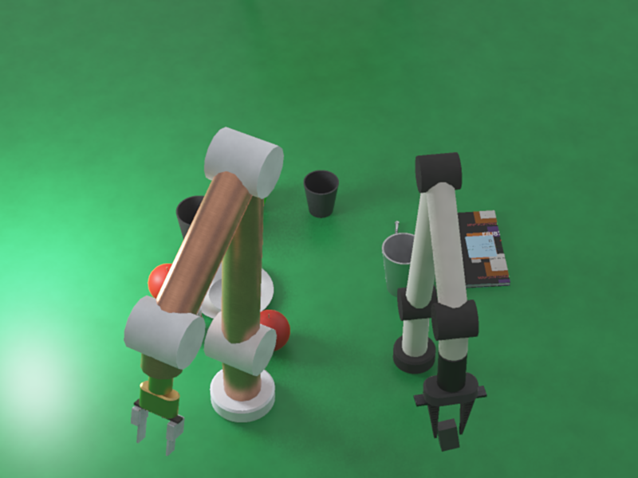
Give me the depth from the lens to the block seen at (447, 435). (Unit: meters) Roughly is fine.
Approx. 3.0 m.
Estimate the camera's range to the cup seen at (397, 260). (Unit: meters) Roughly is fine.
Approx. 3.4 m.
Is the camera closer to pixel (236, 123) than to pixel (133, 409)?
No.
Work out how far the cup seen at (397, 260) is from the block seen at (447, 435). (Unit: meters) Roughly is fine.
Approx. 0.6 m.
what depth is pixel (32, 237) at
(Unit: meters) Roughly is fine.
Approx. 3.5 m.
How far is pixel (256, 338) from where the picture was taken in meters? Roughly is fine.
Approx. 3.1 m.
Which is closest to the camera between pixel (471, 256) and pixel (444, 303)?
Pixel (444, 303).
